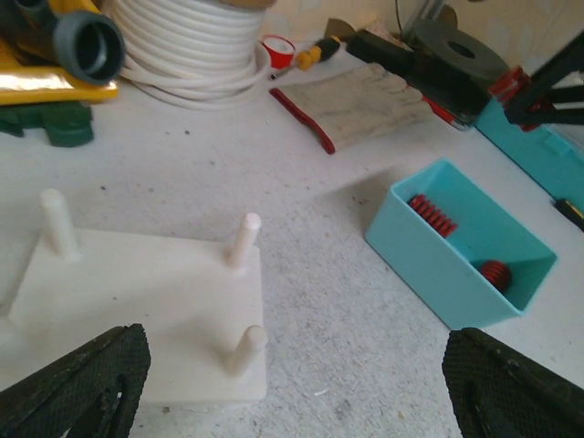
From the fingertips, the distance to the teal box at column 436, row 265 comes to 238 mm.
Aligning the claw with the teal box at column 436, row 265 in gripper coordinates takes 115 mm to the right and 91 mm down.
